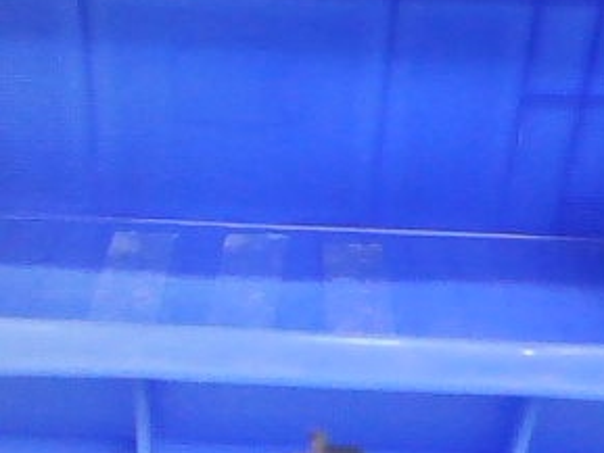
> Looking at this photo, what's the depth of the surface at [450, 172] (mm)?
About 481 millimeters
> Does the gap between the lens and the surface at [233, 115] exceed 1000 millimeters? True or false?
False
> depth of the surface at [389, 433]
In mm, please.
About 185 millimeters
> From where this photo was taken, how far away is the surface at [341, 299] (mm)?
About 450 millimeters
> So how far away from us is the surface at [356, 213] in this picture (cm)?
About 49 centimeters
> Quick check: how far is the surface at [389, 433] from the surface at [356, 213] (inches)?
About 12 inches
